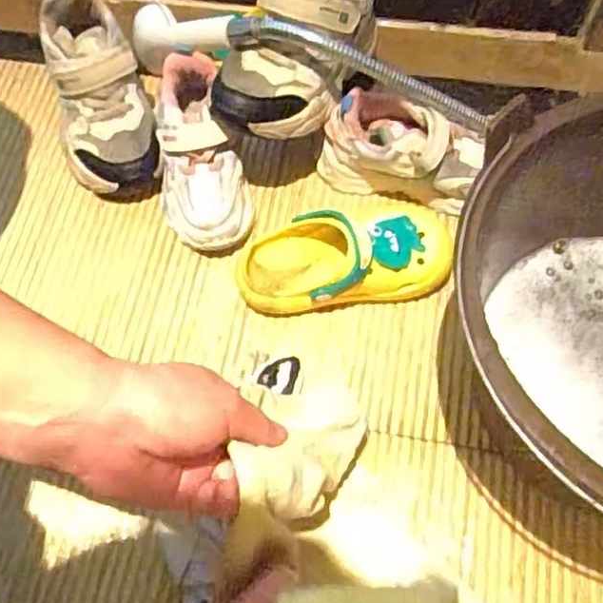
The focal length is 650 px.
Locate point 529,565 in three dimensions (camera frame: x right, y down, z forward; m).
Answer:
(0.161, 0.186, 0.458)

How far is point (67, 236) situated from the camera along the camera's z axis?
60.7 cm

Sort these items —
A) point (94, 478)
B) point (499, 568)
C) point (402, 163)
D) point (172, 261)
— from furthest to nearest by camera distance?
point (172, 261) > point (402, 163) > point (499, 568) > point (94, 478)

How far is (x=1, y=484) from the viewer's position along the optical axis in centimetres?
48.2

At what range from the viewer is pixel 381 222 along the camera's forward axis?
0.520 metres

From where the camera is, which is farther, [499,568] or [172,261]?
[172,261]

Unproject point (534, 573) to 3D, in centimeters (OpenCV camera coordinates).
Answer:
(16.3, 19.1, 45.5)

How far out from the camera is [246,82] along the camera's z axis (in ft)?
1.695

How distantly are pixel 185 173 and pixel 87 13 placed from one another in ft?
0.598

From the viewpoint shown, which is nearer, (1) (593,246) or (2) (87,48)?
(1) (593,246)

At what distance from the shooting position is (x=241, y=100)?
50.7cm

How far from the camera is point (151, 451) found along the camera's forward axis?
1.036 feet

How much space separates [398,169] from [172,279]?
22.2 cm

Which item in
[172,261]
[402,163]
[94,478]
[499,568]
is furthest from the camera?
[172,261]

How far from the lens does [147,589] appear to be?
0.468 meters

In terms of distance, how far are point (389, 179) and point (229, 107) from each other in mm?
151

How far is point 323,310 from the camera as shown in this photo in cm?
54.0

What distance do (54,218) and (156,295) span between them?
12.9cm

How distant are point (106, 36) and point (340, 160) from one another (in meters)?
0.234

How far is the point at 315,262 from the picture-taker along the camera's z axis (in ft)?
1.789

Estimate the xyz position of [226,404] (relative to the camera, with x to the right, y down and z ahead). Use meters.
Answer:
(-0.039, 0.054, 0.340)

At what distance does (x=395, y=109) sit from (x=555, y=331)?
22.5 cm

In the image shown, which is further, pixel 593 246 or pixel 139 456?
pixel 593 246
